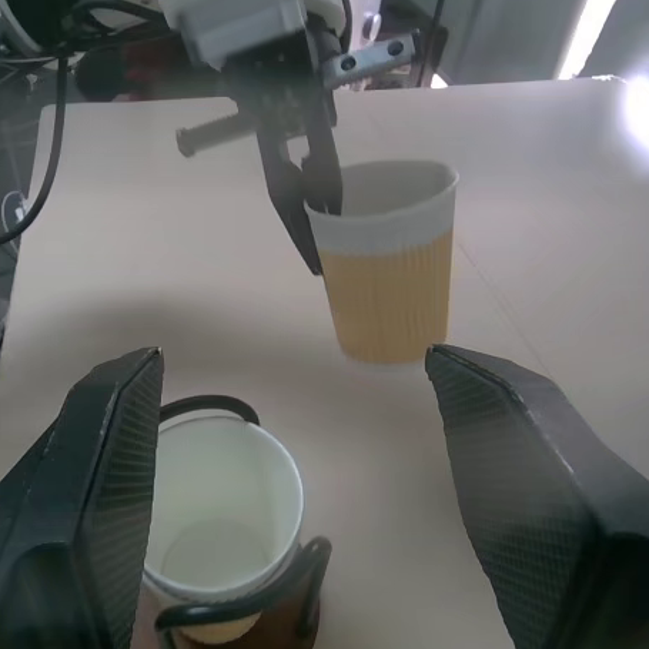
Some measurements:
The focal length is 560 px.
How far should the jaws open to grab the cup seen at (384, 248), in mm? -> About 62 mm, judging by the image.
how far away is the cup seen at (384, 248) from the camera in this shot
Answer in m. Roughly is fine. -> Around 0.24 m.
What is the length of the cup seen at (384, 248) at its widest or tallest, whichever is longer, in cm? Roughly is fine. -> Somewhere around 10 cm.
